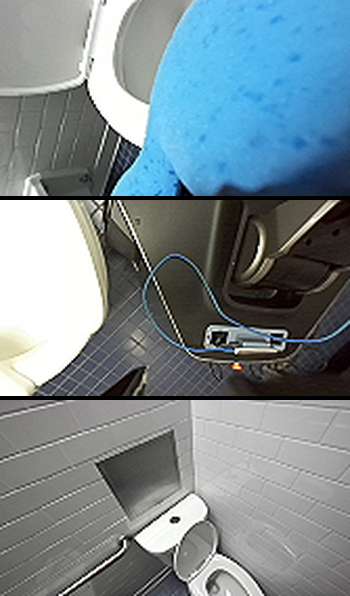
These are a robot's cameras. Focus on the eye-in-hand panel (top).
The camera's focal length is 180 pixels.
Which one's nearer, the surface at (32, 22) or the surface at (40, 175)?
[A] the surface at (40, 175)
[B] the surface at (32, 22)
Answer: [B]
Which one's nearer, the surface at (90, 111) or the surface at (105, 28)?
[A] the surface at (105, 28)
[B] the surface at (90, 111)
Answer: [A]
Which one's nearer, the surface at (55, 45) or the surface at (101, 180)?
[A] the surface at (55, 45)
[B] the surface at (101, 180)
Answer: [A]
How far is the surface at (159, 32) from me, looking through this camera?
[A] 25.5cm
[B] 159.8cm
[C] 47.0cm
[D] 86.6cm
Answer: [C]
